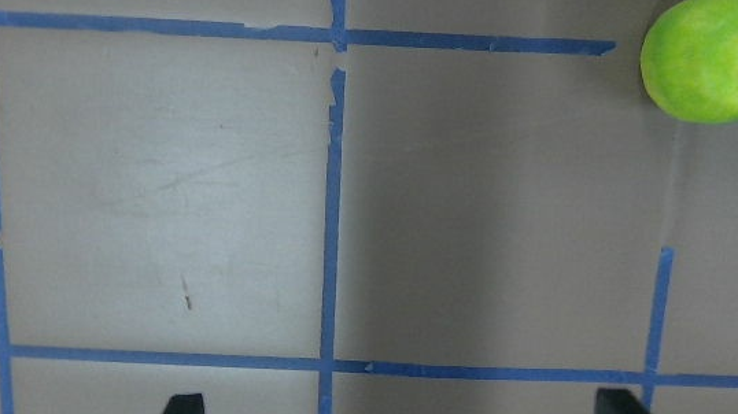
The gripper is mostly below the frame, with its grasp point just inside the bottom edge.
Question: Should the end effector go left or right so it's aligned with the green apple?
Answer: right

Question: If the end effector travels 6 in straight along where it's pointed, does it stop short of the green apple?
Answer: yes

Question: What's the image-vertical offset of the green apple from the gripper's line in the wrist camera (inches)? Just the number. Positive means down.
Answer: -4.2

